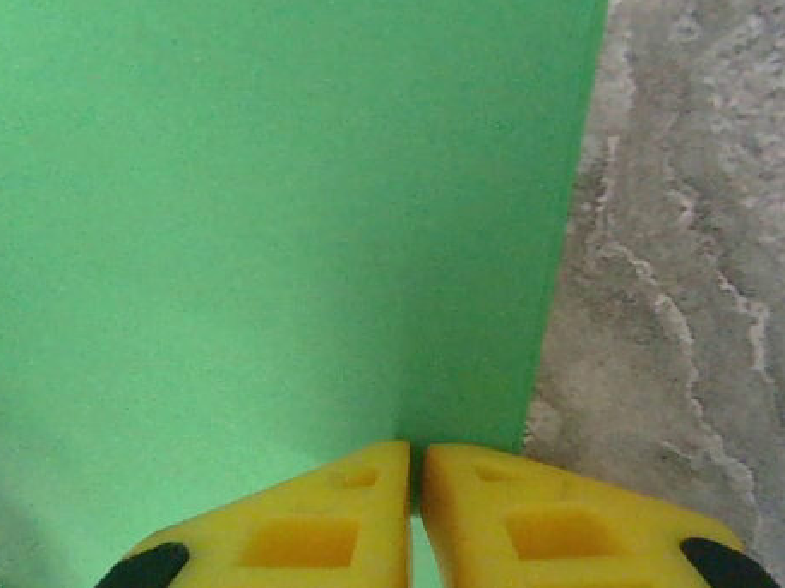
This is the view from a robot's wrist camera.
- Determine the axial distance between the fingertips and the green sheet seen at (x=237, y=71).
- roughly 0.7 cm
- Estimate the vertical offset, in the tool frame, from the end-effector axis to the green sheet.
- 5.4 cm up
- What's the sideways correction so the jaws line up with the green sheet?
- 2.3 cm to the left
